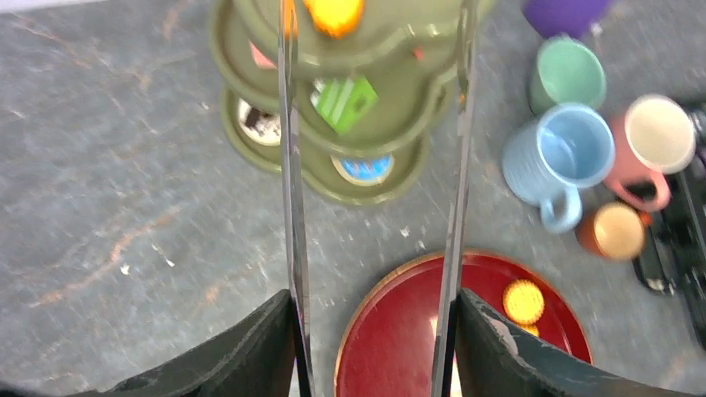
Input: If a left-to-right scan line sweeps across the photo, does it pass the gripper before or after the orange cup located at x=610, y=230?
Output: before
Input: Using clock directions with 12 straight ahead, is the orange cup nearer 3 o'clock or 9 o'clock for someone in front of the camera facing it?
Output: 9 o'clock
